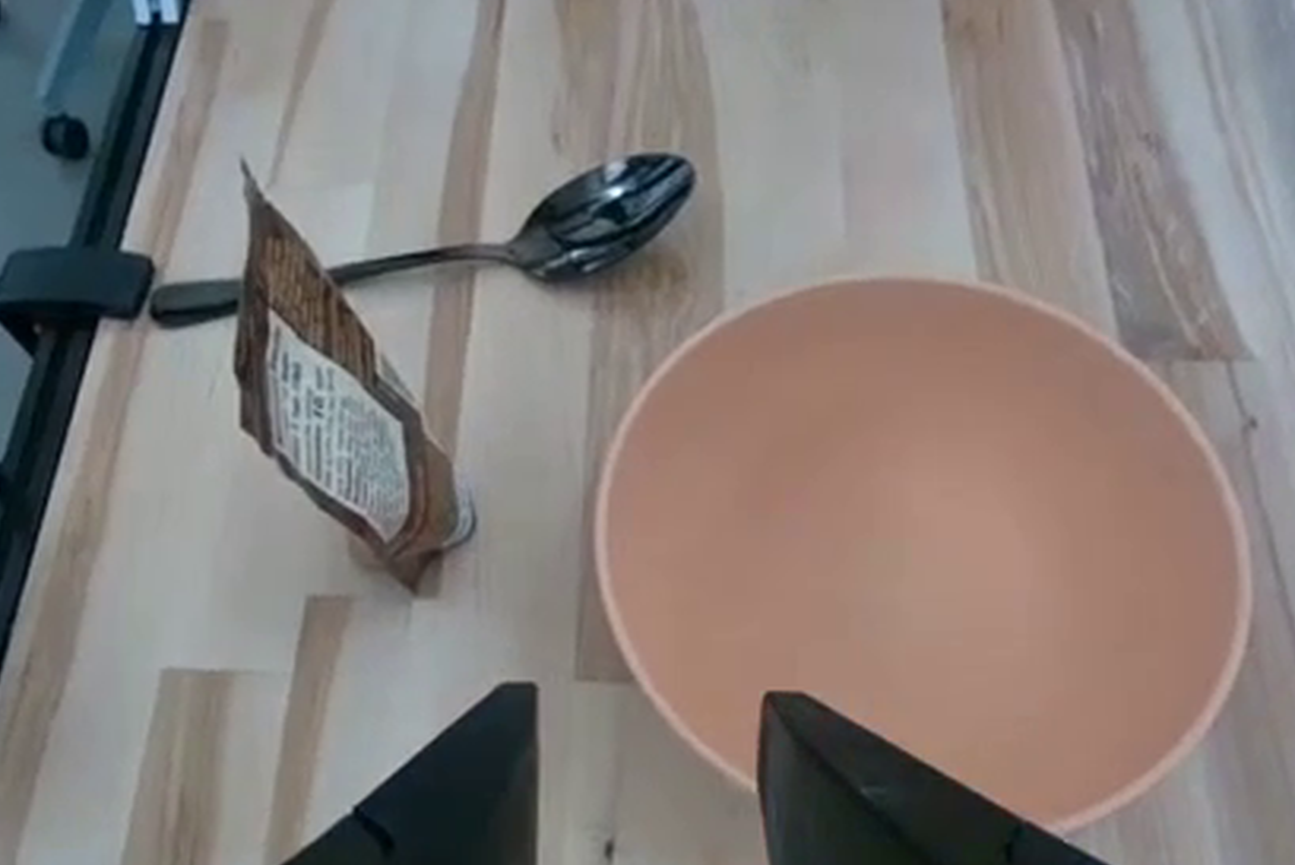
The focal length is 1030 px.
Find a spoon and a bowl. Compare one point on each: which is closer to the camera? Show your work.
Spoon: at (596, 220), depth ≈ 35.5 cm
Bowl: at (919, 533), depth ≈ 30.3 cm
Comparison: 30.3 < 35.5
Closer: bowl
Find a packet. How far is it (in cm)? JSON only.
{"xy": [327, 407], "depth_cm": 26.0}
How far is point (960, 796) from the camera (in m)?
0.077
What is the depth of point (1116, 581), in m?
0.265
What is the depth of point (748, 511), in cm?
30.4
